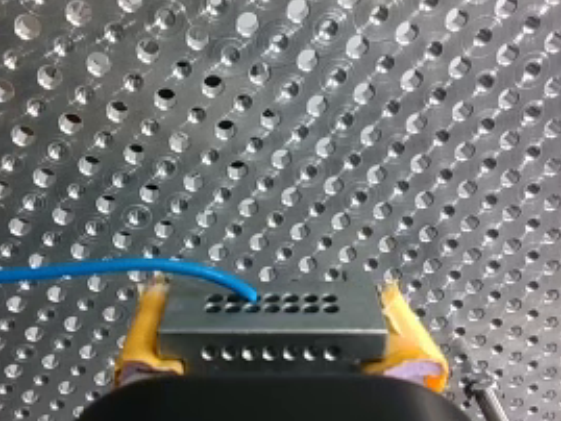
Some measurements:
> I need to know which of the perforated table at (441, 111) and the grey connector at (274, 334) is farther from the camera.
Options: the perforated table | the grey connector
the perforated table
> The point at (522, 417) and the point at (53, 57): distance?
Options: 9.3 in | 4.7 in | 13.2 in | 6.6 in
13.2 in
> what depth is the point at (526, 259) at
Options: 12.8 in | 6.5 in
12.8 in
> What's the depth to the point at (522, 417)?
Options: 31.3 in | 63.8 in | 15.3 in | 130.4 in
15.3 in
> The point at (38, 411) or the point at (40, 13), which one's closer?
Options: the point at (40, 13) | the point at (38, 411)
the point at (40, 13)
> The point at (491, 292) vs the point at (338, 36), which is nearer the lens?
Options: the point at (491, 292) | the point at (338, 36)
the point at (338, 36)
